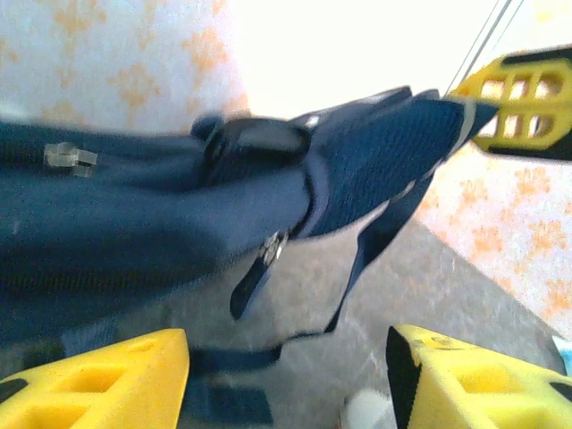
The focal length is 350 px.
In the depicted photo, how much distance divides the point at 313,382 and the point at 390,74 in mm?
513

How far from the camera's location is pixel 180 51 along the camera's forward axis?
419mm

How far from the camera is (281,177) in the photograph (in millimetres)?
120

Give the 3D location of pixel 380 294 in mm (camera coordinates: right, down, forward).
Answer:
(115, 93, 410)

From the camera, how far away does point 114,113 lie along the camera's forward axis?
1.386ft

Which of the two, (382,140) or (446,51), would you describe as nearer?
(382,140)

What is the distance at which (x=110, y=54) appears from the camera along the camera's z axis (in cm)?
38.5

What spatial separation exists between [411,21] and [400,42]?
33mm

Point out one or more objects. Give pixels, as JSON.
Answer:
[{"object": "bag", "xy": [135, 223]}]

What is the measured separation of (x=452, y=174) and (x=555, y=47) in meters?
0.58

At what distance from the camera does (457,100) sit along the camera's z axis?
0.15 metres

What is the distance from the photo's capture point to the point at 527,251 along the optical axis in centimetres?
58.9

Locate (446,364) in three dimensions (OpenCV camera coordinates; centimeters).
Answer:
(3.3, 2.9, 6.9)

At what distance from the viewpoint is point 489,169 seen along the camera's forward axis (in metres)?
0.64

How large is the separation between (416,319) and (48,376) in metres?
0.39

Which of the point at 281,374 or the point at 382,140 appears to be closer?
the point at 382,140

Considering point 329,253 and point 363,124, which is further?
point 329,253

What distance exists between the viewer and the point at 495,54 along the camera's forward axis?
62.7 centimetres
